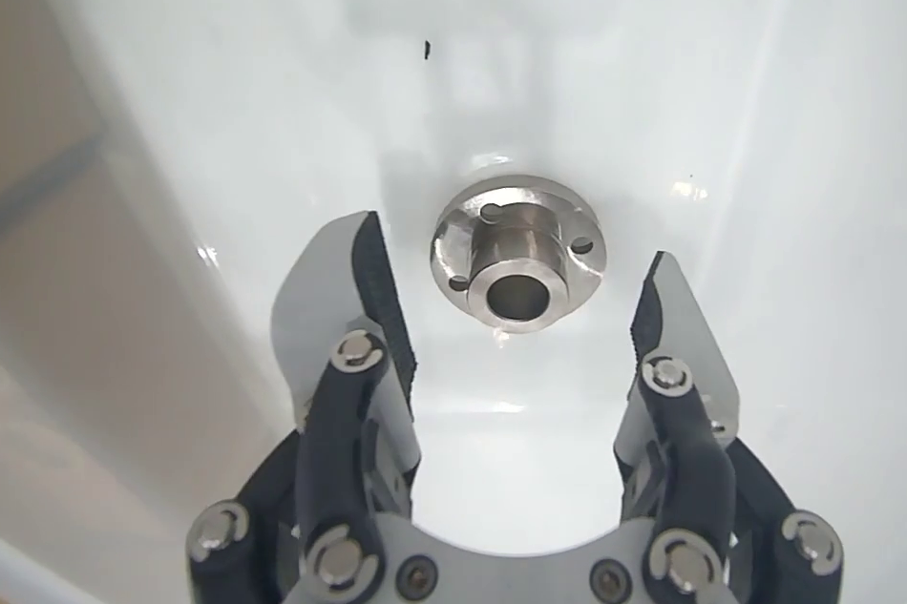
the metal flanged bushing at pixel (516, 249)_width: 5.3 centimeters
